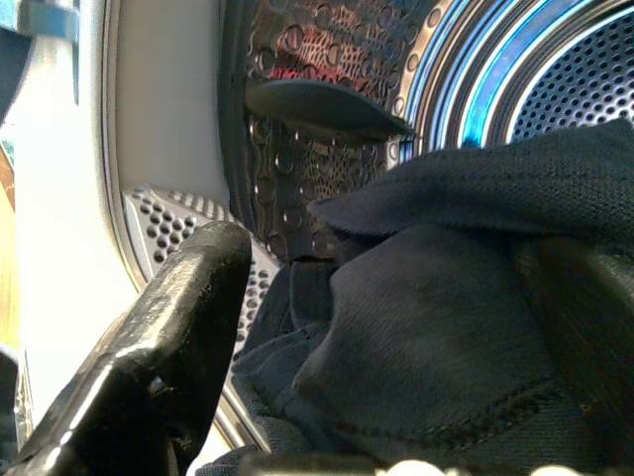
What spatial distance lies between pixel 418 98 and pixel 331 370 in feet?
1.833

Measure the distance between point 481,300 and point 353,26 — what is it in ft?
1.579

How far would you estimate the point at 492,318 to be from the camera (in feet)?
0.281

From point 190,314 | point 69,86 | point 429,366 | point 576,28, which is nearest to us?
point 190,314

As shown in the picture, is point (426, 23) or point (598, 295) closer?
point (598, 295)

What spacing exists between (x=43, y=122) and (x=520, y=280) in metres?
0.237

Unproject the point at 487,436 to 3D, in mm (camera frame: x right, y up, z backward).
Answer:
(33, -40, -77)

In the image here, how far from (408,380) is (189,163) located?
20.3cm

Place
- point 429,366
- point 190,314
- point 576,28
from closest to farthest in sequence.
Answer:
point 190,314 < point 429,366 < point 576,28

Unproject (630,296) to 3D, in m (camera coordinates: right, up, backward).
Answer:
(0.051, -0.010, -0.065)

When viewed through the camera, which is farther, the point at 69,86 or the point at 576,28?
the point at 576,28

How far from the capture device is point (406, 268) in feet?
0.306

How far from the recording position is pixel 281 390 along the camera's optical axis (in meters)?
0.111

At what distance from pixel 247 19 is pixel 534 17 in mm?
431

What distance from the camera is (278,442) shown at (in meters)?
0.090

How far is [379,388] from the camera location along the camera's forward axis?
0.087 meters

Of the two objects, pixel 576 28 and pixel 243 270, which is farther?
pixel 576 28

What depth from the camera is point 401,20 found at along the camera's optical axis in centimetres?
53.1

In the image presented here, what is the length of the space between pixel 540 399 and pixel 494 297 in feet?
0.070

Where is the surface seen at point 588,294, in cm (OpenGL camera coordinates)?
(5.1, -1.1, -7.4)

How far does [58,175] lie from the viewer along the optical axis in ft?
0.708

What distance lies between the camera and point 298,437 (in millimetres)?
95

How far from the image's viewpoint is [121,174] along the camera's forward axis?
21.5 cm
